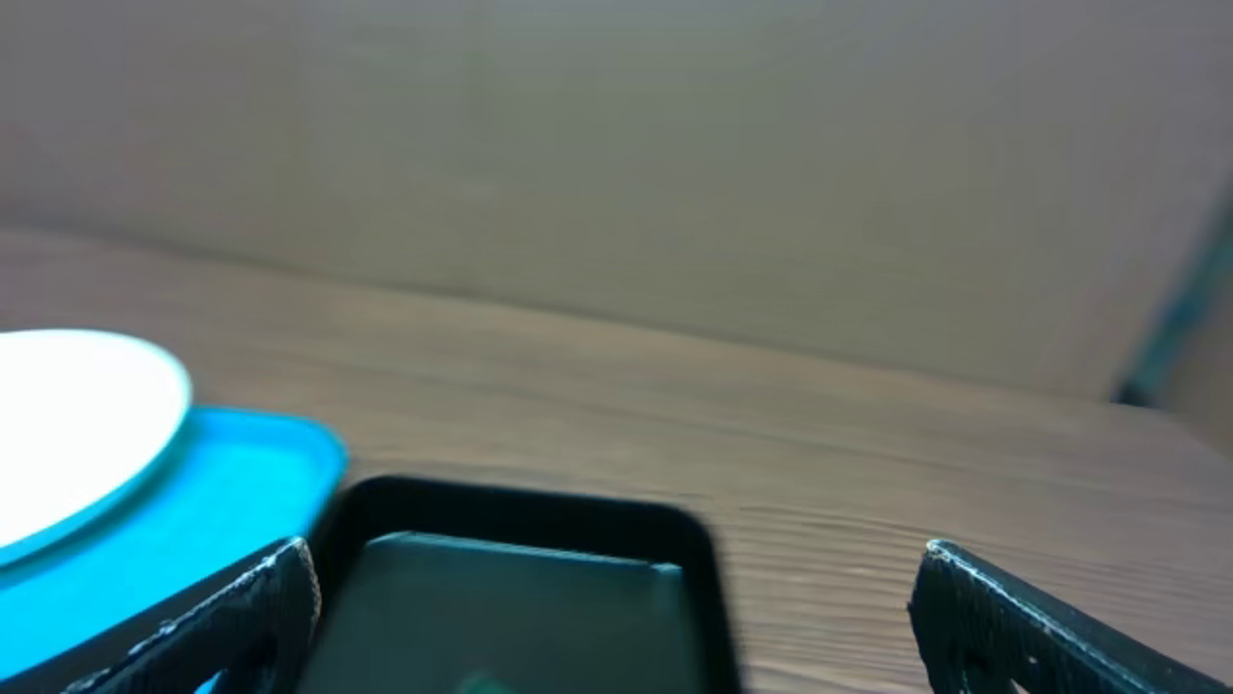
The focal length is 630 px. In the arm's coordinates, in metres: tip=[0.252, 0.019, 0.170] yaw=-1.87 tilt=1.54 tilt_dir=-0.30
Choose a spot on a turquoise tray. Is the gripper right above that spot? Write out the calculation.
Turquoise tray: pixel (237, 488)
Where the gripper would land: below the image
Error right in the image ≈ -0.187 m
Error up in the image ≈ 0.205 m
Image right, in the arm's axes = (cos(yaw), sin(yaw)) = (cos(-1.87), sin(-1.87)) = (-0.295, -0.956)
Image up, in the arm's axes = (-sin(yaw), cos(yaw)) = (0.956, -0.295)
Move = error right × image right + error up × image up = -0.187 × (-0.295, -0.956) + 0.205 × (0.956, -0.295) = (0.251, 0.118) m
Goal = tip + move = (0.252, 0.019) + (0.251, 0.118) = (0.503, 0.137) m
Distance to move = √(0.251² + 0.118²) = 0.277 m
Lined up (within 0.02 m)? 0.277 ≥ 0.02, so no
